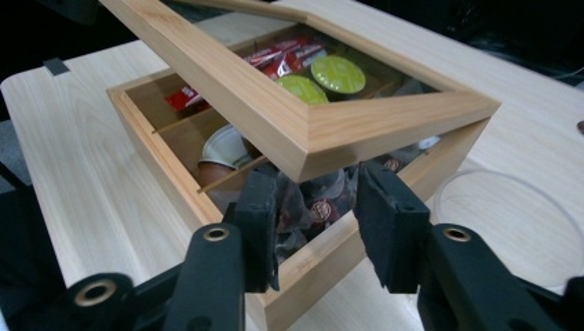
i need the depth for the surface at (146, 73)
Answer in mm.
408
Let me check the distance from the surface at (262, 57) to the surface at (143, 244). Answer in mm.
195
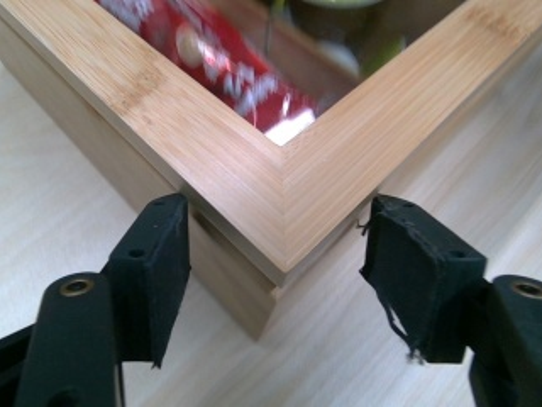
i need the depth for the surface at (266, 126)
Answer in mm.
123
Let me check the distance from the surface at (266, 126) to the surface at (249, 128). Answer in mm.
33
